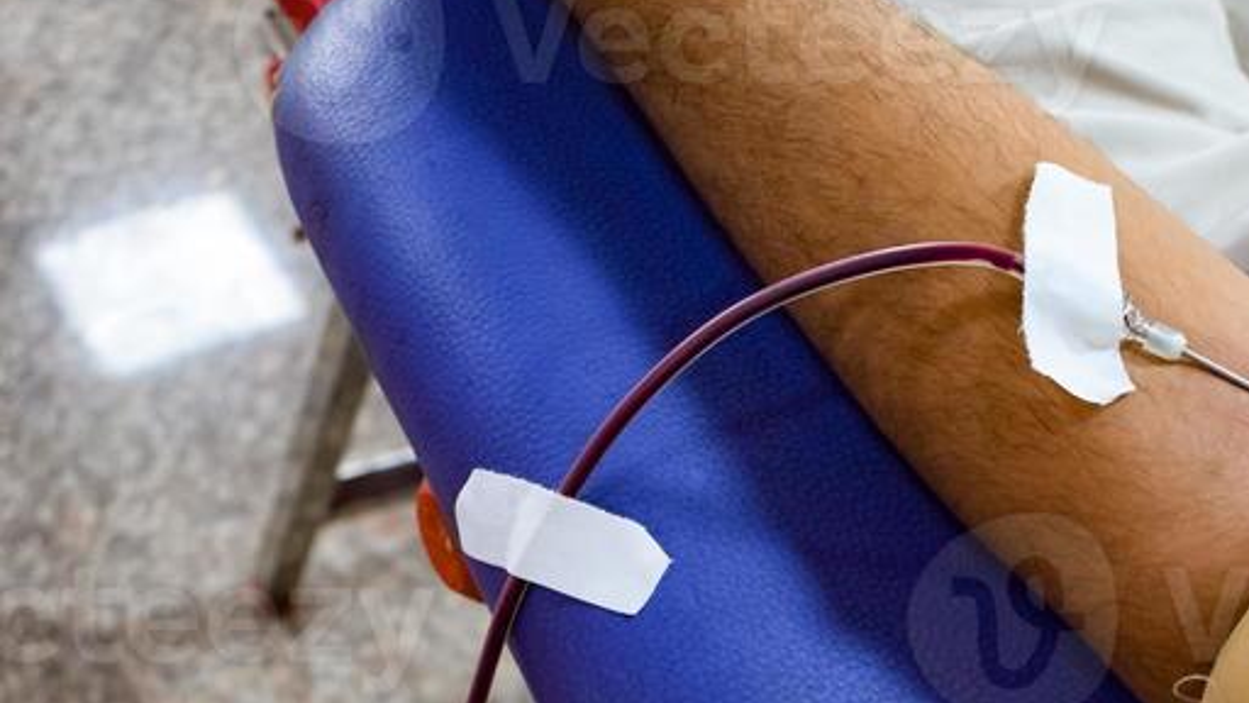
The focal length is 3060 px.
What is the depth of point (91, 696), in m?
1.29
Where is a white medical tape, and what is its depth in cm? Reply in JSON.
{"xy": [1074, 286], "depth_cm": 73.9}
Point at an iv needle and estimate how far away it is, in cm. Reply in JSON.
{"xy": [1179, 350], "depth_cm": 73.7}
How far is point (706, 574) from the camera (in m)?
0.73
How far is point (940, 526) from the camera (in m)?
0.76
